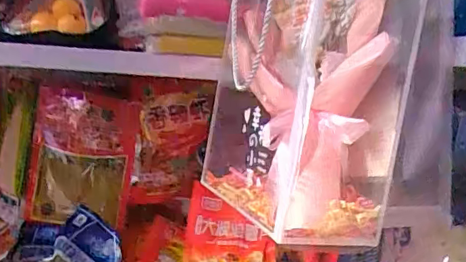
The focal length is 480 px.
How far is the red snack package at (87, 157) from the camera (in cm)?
82.8
